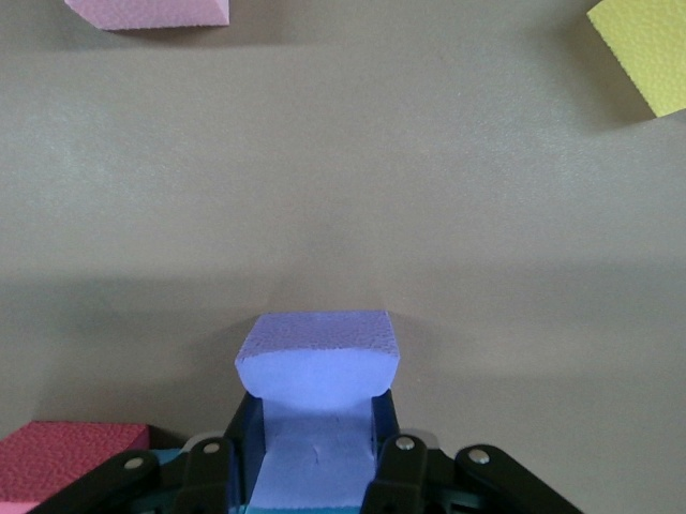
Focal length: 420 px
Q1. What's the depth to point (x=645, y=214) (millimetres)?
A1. Roughly 200 mm

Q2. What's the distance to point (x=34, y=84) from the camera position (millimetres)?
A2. Roughly 191 mm

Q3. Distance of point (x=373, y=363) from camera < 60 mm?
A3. No

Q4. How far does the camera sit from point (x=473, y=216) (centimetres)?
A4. Roughly 19.9 cm

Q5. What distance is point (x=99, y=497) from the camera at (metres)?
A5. Roughly 0.094 m

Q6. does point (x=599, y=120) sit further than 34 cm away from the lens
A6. No

